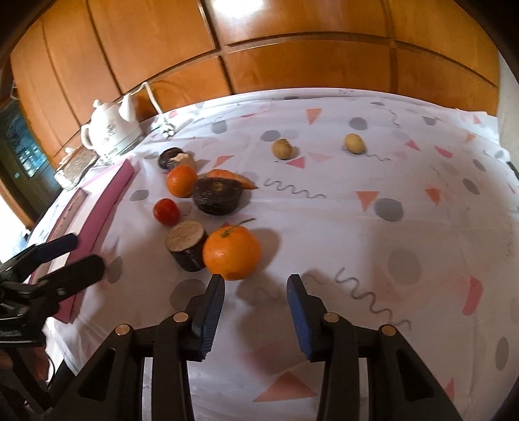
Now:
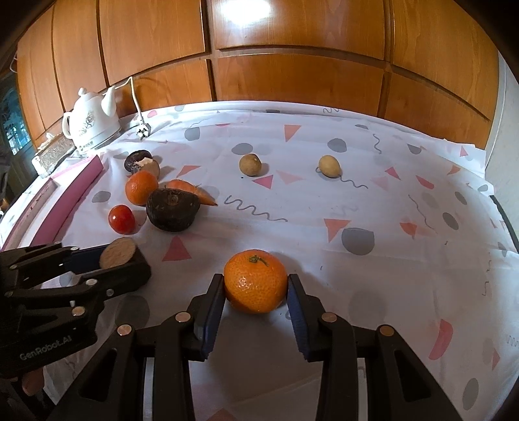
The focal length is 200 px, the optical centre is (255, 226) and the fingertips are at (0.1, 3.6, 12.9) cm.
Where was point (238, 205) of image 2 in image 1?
[278, 186]
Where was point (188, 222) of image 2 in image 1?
[234, 205]
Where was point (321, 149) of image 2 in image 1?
[343, 129]
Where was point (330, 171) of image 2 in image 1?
[356, 148]
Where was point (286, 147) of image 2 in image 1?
[311, 130]
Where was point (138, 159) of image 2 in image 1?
[172, 156]
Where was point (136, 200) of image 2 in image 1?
[179, 192]
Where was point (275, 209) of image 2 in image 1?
[312, 186]
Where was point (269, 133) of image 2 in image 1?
[292, 119]
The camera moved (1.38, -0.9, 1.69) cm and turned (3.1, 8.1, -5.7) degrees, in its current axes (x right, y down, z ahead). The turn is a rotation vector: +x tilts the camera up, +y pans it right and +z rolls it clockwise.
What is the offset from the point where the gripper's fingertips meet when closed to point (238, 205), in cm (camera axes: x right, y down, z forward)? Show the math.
Match in image 1: (278, 186)
Lens distortion: small
Corrected for the turn = (278, 186) rotated by (-3.1, -8.1, 5.7) degrees = (253, 198)
Shift in x = 253 - 238 = 15 px
Pixels from centre = 253 - 255 = -2 px
Depth = (focal length × move right - pixels from centre × move ahead) / shift = (200 × 1.38 - (-2) × 1.69) / 15 = (276 - (-3.38)) / 15 = 279.38 / 15 = 18.6 cm
Right of the camera = (x - centre x) × depth / focal length = (238 - 255) × 18.6 / 200 = -1.6 cm
Down from the camera = (y - centre y) × depth / focal length = (205 - 226) × 18.6 / 200 = -2.0 cm
From the fingertips = (right, down, depth) - fingertips = (-1.6, -2.0, 18.6) - (0.1, 3.6, 12.9) = (-1.7, -5.6, 5.7) cm
Would the fingertips close on that exact spot? no
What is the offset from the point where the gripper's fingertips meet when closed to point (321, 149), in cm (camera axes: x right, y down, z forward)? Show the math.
Match in image 1: (343, 129)
Lens distortion: too large to triangulate
Depth by eye ≈ 25.9 cm
Right of the camera ≈ 9.4 cm
Down from the camera ≈ -10.9 cm
From the fingertips = (right, down, depth) - fingertips = (9.4, -10.9, 25.9) - (0.1, 3.6, 12.9) = (9.3, -14.5, 13.0) cm
Would the fingertips close on that exact spot? no
